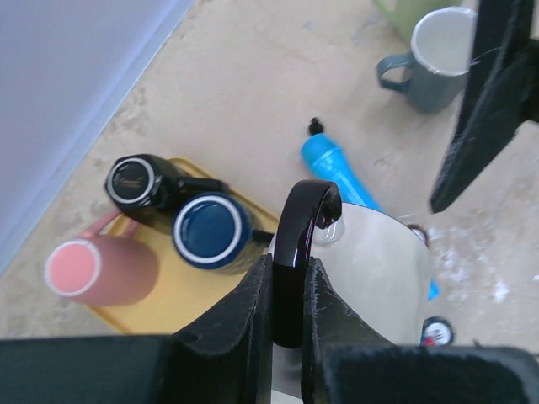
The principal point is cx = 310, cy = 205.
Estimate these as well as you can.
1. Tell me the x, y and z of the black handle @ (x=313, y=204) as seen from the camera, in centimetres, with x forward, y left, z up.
(13.5, -0.1, 0.0)
